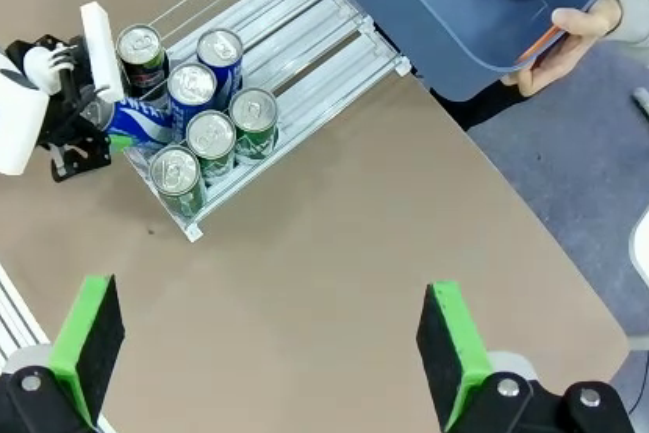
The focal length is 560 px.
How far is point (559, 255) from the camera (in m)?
0.690
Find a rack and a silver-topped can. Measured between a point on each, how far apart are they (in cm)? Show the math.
Rack: pixel (315, 50), depth ≈ 76.1 cm
Silver-topped can: pixel (210, 136), depth ≈ 57.7 cm
Difference across the image ≈ 17.3 cm
Depth difference = 76.1 - 57.7 = 18.4 cm
Total distance = √(difference across the image² + depth difference²) = √(17.3² + 18.4²) = 25.3 cm
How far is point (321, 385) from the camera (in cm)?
63.1
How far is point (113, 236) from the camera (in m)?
0.681
